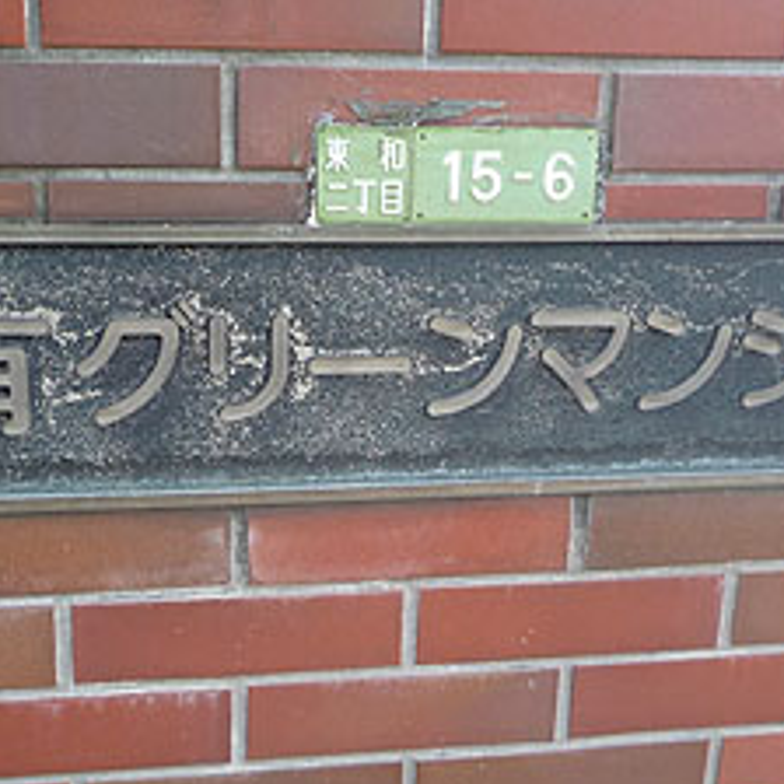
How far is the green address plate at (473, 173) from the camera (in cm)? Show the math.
Opposite edges: (313, 173), (601, 173)
Actual size ≈ 18.2 cm
Apparent size = 601 - 313 = 288 px
Focal length ≈ 1210 px
Depth = focal length * actual size / apparent size = 1210 * 18.2 / 288 = 76.5 cm
